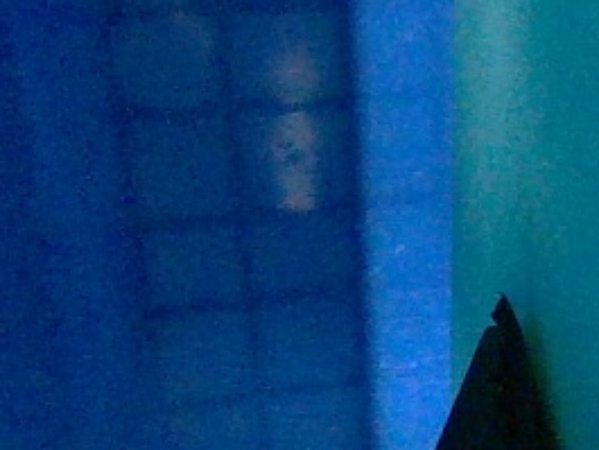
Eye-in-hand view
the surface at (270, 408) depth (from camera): 26.5 centimeters
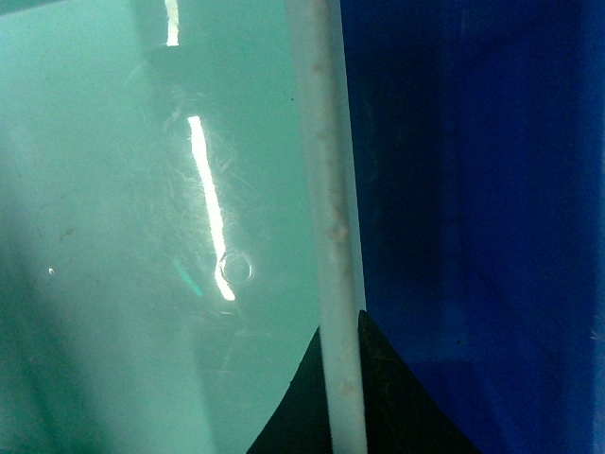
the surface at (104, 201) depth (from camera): 16.4 centimeters
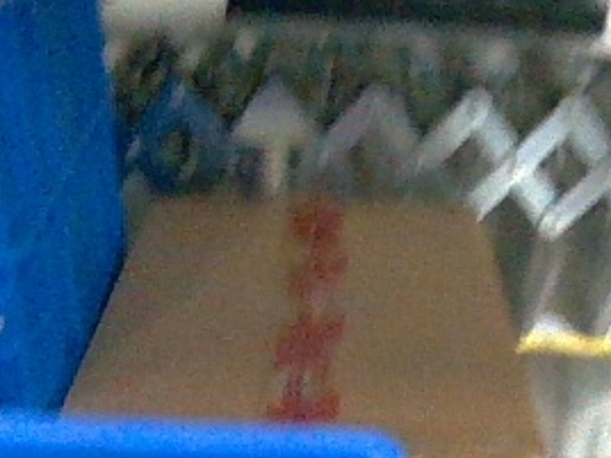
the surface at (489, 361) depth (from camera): 78.9 centimeters
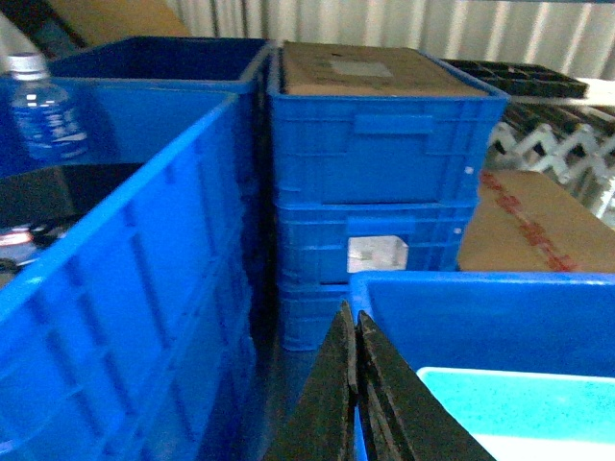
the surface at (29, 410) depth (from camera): 18.8 centimeters
